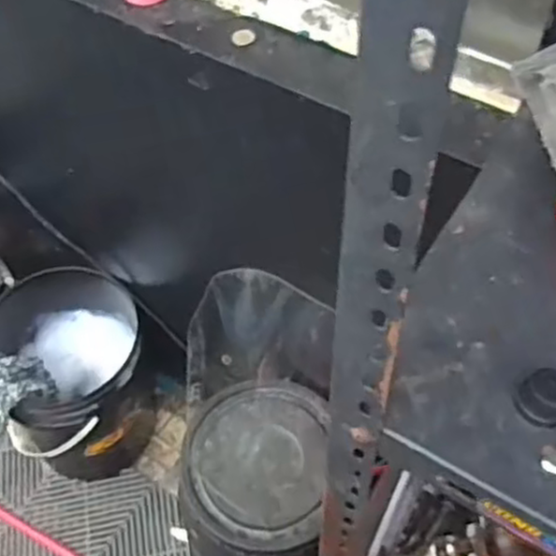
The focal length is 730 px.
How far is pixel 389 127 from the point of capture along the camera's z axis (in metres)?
0.213

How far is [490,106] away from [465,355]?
13.99 inches

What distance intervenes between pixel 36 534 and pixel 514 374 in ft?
4.452

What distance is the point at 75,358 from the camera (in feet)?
4.810

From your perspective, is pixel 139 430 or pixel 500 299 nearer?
pixel 500 299

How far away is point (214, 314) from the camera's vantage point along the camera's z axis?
1.130 meters

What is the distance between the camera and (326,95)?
0.697 meters

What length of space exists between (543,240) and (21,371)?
3.404ft

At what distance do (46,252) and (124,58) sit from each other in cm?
80.8

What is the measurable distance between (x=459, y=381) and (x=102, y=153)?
838 mm

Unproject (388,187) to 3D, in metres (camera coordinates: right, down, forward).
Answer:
(0.035, -0.029, 0.231)

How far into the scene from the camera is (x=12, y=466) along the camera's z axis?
61.45 inches

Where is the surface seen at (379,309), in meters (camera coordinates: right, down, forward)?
(0.038, 0.011, 0.283)

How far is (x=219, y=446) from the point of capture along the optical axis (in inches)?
44.42

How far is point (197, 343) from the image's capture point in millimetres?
1151

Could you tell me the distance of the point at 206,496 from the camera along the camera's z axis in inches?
43.84

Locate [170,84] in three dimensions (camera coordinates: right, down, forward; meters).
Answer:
(-0.122, -0.220, 0.812)

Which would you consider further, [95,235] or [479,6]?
[95,235]

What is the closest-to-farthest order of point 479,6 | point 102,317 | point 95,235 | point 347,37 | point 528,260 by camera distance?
point 528,260 → point 479,6 → point 347,37 → point 95,235 → point 102,317

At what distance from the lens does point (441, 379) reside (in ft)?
1.236

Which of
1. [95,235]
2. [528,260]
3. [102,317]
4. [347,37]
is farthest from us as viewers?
[102,317]

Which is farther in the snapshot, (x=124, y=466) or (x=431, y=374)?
(x=124, y=466)

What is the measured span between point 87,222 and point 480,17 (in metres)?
0.833
